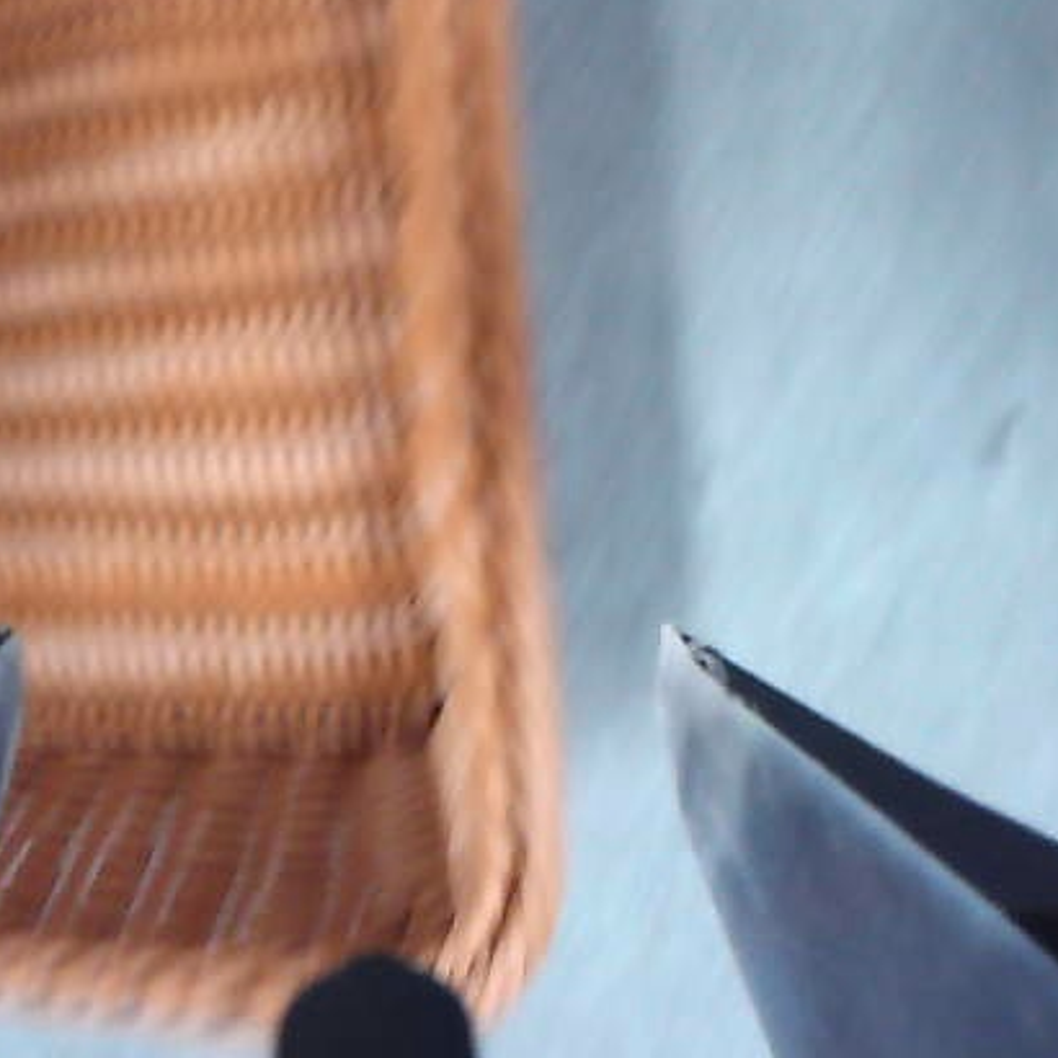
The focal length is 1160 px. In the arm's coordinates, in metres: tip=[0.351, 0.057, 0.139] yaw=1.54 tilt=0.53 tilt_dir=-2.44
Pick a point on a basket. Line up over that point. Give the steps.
Basket: pixel (63, 156)
Spot straight below the gripper: (529, 584)
Error right in the image ≈ -0.114 m
Error up in the image ≈ 0.092 m
Image right, in the arm's axes = (cos(yaw), sin(yaw)) = (cos(1.54), sin(1.54)) = (0.031, 1.000)
Image up, in the arm's axes = (-sin(yaw), cos(yaw)) = (-1.000, 0.031)
Move = error right × image right + error up × image up = -0.114 × (0.031, 1.000) + 0.092 × (-1.000, 0.031) = (-0.096, -0.111) m
Target = tip + move = (0.351, 0.057) + (-0.096, -0.111) = (0.255, -0.054) m
Distance to move = √((-0.096)² + (-0.111)²) = 0.147 m
Lined up before moving (within 0.02 m)? 0.147 ≥ 0.02, so no
